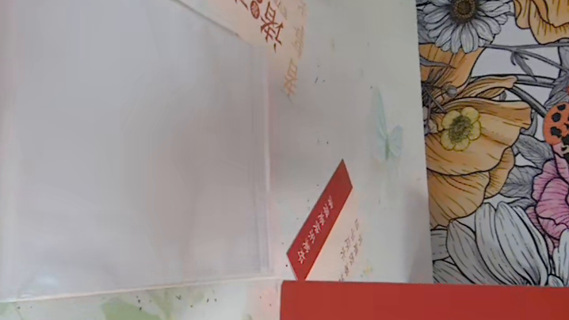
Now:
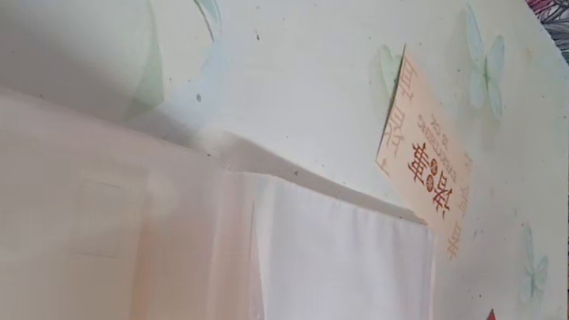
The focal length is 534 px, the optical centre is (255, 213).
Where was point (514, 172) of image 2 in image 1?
[357, 33]
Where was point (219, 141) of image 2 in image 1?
out of view
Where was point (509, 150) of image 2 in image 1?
[350, 10]
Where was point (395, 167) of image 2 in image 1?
out of view
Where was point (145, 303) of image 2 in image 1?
out of view
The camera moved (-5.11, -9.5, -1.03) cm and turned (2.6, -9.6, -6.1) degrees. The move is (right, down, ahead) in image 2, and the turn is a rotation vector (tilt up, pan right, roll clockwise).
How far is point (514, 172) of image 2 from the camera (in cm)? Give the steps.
In image 1: (357, 33)
Lens distortion: small, but non-square pixels can throw off triangulation
Depth by eye ≈ 55.4 cm
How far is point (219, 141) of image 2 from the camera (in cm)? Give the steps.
In image 1: out of view, so can't triangulate
Depth by eye ≈ 23.4 cm
